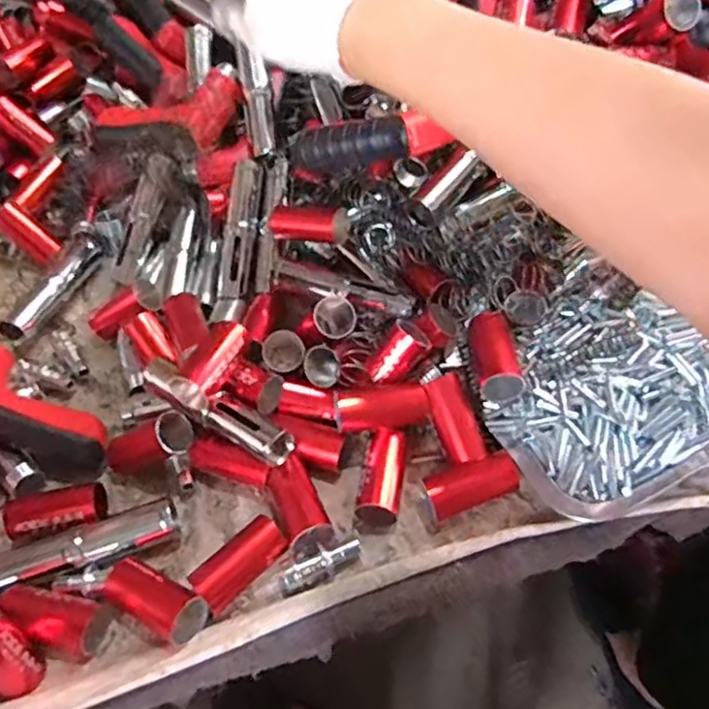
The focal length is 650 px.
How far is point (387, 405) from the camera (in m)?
0.447
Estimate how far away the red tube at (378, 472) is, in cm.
43.9
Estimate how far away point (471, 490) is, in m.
0.420
